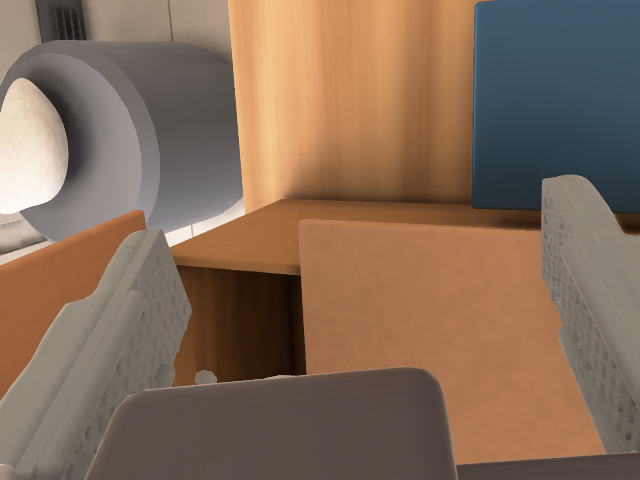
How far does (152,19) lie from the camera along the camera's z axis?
1309mm

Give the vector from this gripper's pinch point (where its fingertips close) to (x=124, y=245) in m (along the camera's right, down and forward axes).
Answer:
(-0.057, -0.001, -0.006)

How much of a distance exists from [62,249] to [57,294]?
17 millimetres

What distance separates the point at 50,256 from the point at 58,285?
0.01 meters

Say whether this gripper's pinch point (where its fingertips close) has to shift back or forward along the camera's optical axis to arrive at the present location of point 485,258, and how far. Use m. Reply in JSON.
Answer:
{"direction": "forward", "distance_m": 0.059}

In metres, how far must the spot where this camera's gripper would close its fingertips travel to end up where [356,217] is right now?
0.19

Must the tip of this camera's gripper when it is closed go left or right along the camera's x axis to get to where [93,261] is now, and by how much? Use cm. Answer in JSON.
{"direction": "left", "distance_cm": 9.9}

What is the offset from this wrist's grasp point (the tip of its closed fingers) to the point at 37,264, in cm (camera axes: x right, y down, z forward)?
(-10.6, 0.6, 5.2)

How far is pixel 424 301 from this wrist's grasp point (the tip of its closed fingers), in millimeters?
81

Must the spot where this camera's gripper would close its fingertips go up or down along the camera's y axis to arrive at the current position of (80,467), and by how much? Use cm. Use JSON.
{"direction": "down", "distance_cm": 3.8}

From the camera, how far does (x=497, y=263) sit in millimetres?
216

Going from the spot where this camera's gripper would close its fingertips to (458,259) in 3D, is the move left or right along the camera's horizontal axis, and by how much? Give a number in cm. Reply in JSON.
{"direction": "right", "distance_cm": 4.2}

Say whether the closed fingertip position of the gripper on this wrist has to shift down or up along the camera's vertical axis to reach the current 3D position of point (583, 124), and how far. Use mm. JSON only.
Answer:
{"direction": "up", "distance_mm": 51}

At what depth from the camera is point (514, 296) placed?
0.22 m

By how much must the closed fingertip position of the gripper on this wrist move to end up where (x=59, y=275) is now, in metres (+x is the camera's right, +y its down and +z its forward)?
(-0.103, 0.010, 0.064)

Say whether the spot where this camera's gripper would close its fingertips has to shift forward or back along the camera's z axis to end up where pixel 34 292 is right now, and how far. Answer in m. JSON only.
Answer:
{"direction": "forward", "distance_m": 0.051}

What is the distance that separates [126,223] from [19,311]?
0.07 m

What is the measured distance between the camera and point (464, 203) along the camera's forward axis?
36.5cm

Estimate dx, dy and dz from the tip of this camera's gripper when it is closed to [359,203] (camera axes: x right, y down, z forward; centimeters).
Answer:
(1.7, -2.6, 22.4)

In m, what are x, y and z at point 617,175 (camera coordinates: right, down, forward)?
(0.124, -0.027, 0.253)
